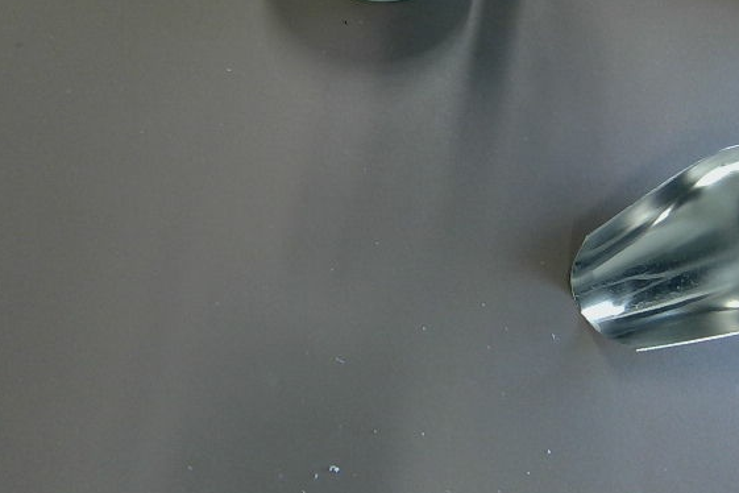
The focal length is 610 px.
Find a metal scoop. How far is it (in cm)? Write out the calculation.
Pixel: (706, 259)
Edges: (681, 171), (715, 338)
Span in pixels = √((715 − 681)² + (338 − 171)²) = 170 px
Actual span ≈ 9.3 cm
Distance = focal length × actual span ÷ span in pixels = 610 × 9.3 ÷ 170 = 33.4 cm
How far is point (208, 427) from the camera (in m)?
0.341
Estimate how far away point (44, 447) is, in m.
0.337
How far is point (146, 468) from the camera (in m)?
0.335
